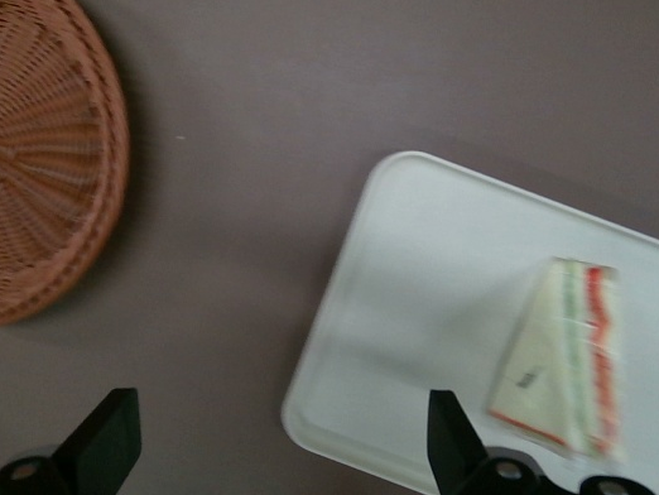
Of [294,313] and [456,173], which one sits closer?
[456,173]

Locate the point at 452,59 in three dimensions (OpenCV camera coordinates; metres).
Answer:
(0.092, -0.140, 0.363)

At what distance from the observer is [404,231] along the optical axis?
0.385 metres

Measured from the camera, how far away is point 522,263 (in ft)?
1.258

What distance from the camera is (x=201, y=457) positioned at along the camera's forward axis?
1.426ft

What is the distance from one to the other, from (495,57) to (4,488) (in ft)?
1.229

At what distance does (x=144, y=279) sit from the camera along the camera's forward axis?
40.9 cm

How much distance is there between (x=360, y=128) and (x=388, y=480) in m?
0.298

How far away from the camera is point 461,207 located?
14.93 inches

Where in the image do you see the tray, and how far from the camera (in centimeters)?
(422, 307), 39.5 centimeters

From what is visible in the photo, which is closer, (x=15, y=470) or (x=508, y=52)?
(x=15, y=470)

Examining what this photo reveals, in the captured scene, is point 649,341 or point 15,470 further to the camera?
point 649,341

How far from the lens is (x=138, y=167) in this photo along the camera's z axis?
39.3 centimetres

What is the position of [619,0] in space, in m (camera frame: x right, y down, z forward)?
(0.208, -0.177, 0.348)

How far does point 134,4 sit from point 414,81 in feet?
0.735

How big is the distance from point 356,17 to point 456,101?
0.322 ft

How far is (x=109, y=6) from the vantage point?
37.3 centimetres

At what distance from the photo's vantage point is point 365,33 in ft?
1.196
